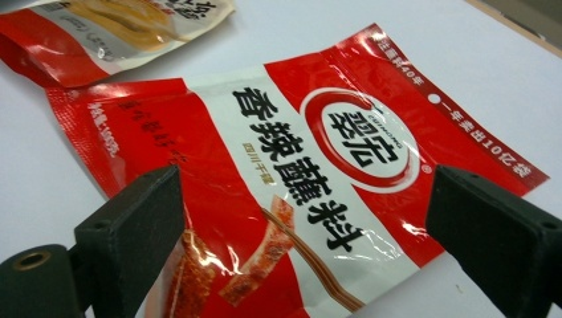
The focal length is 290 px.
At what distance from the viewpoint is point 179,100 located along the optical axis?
15.4cm

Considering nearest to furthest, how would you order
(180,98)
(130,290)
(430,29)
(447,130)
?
(130,290), (180,98), (447,130), (430,29)

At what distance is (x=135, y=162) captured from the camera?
0.12m

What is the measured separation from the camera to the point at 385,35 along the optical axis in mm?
222

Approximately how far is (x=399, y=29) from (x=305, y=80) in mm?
139

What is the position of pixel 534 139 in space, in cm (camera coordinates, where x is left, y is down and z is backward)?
(-20.1, -1.5, -22.5)

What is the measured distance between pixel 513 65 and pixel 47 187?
38.7 centimetres

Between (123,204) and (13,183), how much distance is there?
0.336 ft

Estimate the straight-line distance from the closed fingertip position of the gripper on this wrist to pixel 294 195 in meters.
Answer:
0.03

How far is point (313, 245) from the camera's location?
0.12 m

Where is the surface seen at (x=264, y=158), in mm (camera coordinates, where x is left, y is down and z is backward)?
(8, 0, -150)

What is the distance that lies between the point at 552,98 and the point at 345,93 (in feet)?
0.71

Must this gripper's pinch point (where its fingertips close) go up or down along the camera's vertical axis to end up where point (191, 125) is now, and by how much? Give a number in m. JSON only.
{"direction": "up", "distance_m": 0.023}

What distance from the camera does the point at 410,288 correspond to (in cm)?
13.9

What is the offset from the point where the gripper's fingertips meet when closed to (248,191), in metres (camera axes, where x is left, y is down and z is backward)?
(0.023, 0.008, -0.018)

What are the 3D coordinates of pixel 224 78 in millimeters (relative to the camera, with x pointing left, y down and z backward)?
(36, -52, -186)

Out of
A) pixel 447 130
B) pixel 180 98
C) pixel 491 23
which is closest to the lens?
pixel 180 98

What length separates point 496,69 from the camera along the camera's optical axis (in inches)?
10.77

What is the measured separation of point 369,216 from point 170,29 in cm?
16.5

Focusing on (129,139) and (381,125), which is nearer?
(129,139)

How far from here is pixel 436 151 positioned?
0.578 feet

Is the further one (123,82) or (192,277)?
(123,82)

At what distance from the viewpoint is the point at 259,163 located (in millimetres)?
145

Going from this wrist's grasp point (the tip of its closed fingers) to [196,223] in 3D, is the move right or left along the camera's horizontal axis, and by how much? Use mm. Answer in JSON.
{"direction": "left", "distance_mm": 41}

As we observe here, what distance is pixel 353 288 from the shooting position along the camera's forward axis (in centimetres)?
12.1

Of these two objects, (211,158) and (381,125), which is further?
(381,125)

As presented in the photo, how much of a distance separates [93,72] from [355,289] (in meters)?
0.17
